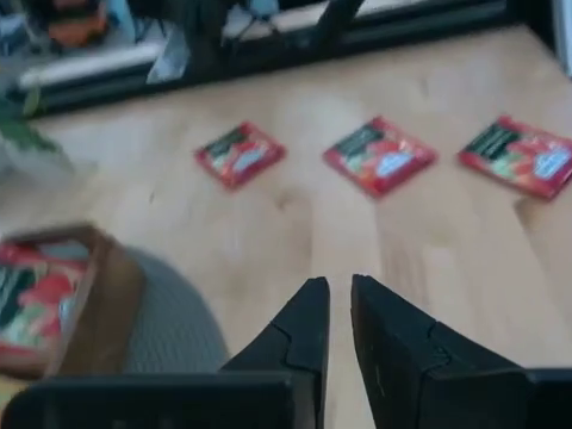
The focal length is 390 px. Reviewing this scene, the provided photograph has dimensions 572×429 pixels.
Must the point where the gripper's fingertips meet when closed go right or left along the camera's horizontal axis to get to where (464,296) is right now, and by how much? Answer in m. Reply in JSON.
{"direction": "right", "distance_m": 0.092}

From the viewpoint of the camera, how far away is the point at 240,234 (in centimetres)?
30.3

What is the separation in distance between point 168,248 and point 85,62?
46.6 centimetres

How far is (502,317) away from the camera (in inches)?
8.25

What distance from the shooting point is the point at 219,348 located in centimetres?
24.1

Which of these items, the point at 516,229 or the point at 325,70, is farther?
the point at 325,70

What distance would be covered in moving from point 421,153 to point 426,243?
0.287 ft

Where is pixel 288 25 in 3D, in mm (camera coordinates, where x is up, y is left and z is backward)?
(242, -4, -495)

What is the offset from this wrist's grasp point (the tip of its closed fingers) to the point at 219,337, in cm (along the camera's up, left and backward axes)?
(-5.8, 5.6, -13.7)

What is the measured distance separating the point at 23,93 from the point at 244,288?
1.236 ft

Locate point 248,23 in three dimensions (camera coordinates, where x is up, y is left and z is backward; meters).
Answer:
(0.249, 0.049, -0.505)

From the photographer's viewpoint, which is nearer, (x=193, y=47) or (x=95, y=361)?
(x=95, y=361)

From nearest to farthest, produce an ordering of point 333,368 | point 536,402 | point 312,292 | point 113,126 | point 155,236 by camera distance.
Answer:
1. point 536,402
2. point 312,292
3. point 333,368
4. point 155,236
5. point 113,126

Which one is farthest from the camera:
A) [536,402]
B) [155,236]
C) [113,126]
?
[113,126]

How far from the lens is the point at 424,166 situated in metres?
0.301

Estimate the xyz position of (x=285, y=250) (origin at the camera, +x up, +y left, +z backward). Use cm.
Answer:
(-2.6, 0.0, -28.1)

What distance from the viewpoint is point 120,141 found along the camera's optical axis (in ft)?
1.471

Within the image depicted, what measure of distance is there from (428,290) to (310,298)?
0.167m

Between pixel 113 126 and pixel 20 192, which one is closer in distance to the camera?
pixel 20 192

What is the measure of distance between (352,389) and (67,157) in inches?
15.97

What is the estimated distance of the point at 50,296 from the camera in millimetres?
244

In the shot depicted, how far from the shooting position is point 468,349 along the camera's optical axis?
63 mm

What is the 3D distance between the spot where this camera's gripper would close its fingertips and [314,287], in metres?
0.016

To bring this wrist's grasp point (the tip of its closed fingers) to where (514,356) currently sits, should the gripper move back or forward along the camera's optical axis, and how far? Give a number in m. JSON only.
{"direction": "forward", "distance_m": 0.086}

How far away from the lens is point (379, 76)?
40.7 cm

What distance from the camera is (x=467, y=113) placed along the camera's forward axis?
331 mm

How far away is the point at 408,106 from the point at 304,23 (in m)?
0.214
